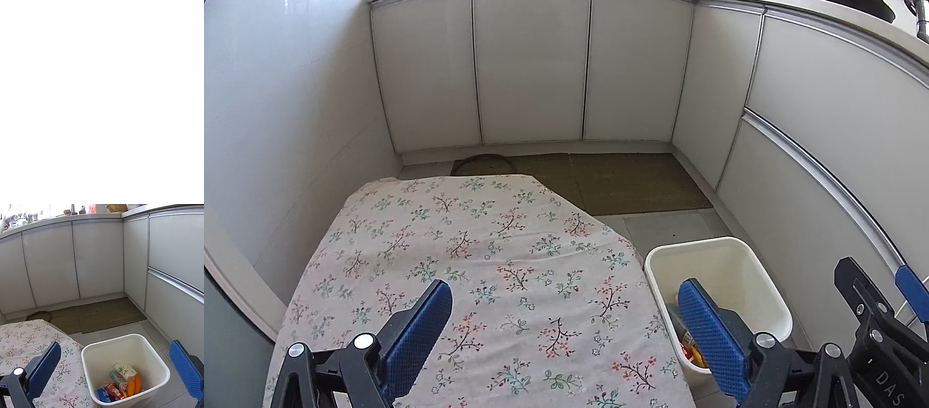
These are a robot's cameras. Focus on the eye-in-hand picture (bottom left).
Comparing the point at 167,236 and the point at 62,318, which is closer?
the point at 167,236

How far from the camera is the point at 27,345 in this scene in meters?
0.447

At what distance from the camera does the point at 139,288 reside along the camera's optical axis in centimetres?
91.1

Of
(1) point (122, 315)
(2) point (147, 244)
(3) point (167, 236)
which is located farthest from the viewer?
(1) point (122, 315)

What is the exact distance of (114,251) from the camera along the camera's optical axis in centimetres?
103.1

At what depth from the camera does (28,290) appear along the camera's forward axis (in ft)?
3.312

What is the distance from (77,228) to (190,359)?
3.437ft

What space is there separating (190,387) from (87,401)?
0.286 m

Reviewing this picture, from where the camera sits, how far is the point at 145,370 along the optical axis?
44.2 centimetres

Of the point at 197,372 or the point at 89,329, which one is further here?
the point at 89,329

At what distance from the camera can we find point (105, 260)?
1.052 m

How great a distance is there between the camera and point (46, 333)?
0.513 m

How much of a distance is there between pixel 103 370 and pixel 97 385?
0.298ft

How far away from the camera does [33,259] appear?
0.909 m

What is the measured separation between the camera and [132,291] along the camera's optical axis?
1.050 m

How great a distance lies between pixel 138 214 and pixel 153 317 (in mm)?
662

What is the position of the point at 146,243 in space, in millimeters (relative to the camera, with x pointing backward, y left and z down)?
(-693, -249, -365)

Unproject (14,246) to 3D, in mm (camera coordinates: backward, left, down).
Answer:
(-813, 690, -451)

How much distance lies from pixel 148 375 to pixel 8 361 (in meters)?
0.517

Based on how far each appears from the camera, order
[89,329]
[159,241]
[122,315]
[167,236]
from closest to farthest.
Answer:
[167,236] < [159,241] < [89,329] < [122,315]

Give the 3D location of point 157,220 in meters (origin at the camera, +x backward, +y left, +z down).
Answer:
(-0.536, -0.265, -0.429)

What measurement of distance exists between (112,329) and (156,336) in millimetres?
298

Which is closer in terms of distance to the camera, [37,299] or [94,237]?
[94,237]
